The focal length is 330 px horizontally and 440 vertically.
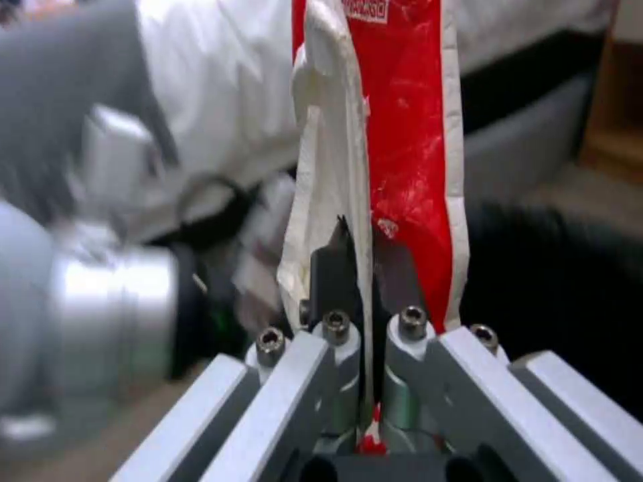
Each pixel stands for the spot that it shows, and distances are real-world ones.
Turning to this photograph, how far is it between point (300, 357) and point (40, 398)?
175 millimetres

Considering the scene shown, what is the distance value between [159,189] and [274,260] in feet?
1.399

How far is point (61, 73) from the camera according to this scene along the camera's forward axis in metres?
0.476

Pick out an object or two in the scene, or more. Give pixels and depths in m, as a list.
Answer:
- packet (402, 147): 0.158 m

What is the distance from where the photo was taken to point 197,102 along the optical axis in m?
0.527

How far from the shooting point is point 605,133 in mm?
933

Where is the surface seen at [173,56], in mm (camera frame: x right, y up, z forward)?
(-232, 215, 501)

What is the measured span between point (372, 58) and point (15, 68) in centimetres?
56.6

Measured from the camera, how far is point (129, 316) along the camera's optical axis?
0.182 metres

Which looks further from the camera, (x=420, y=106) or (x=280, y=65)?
(x=280, y=65)

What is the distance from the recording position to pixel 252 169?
0.636 meters

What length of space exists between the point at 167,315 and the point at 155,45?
427mm

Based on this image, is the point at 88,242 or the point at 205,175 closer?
the point at 88,242

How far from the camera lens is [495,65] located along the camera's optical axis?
31.82 inches

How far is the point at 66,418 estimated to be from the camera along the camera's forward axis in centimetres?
18.7

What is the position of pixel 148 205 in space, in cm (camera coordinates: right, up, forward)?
(-30.9, 4.8, 57.3)

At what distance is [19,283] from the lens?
0.154 m

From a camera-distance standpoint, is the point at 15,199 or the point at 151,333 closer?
the point at 151,333
